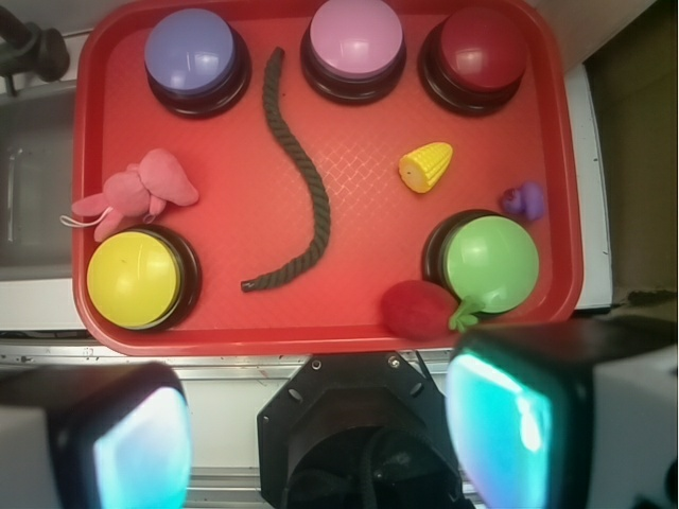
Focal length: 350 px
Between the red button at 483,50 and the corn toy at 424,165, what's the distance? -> ~0.102 m
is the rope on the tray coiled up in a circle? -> No, it's laid out in a wavy line.
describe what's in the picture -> A red tray holds five colored push buttons, a dark rope and some small toys, with parts of a gripper visible at the bottom.
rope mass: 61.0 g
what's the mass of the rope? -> 61.0 g
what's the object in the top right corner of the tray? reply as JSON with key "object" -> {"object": "red push button"}
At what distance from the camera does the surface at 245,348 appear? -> ~0.274 m
